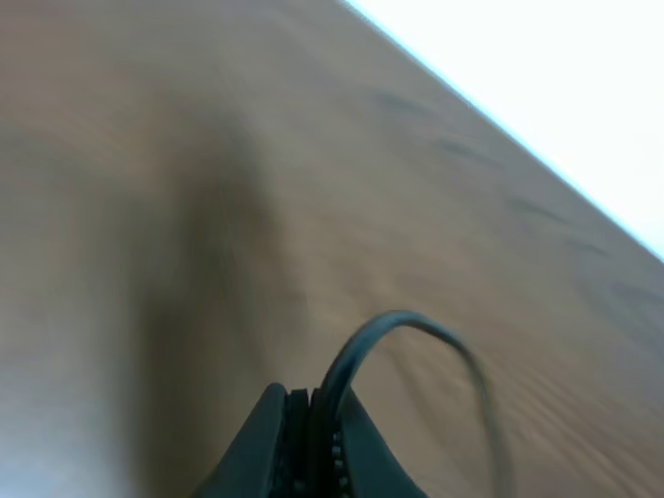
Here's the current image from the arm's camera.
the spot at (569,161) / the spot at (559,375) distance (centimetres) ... 28
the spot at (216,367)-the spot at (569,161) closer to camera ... spot at (216,367)
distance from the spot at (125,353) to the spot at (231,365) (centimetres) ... 7
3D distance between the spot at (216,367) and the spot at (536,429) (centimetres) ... 32
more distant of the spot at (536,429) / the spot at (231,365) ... spot at (536,429)
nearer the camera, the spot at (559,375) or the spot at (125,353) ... spot at (125,353)
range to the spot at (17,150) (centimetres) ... 29
